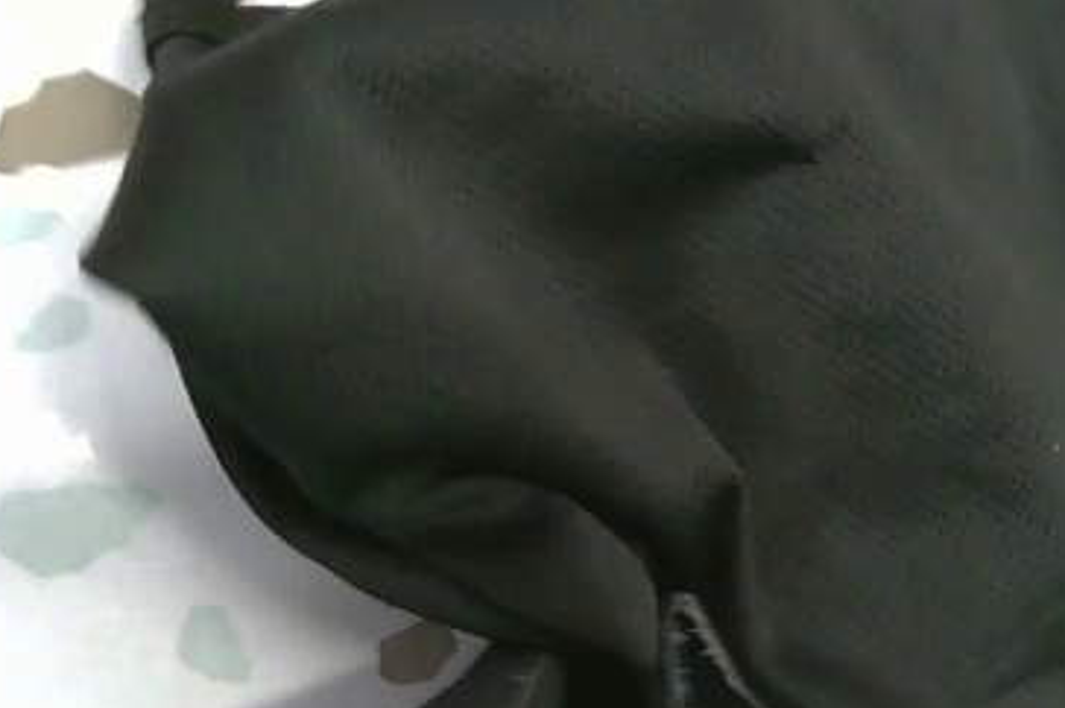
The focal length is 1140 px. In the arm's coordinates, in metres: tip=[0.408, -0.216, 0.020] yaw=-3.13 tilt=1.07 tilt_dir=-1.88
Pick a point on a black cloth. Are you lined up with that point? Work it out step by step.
Black cloth: at (896, 302)
Where the gripper would land if it went straight down: (586, 614)
Error right in the image ≈ 0.039 m
Error up in the image ≈ 0.045 m
Image right, in the arm's axes = (cos(yaw), sin(yaw)) = (cos(-3.13), sin(-3.13)) = (-1.000, -0.012)
Image up, in the arm's axes = (-sin(yaw), cos(yaw)) = (0.012, -1.000)
Move = error right * image right + error up * image up = 0.039 * (-1.000, -0.012) + 0.045 * (0.012, -1.000) = (-0.038, -0.045) m
Target = tip + move = (0.408, -0.216) + (-0.038, -0.045) = (0.370, -0.261) m
Distance to move = sqrt((-0.038)^2 + (-0.045)^2) = 0.059 m
Lined up (within 0.02 m)? 0.059 >= 0.02, so no
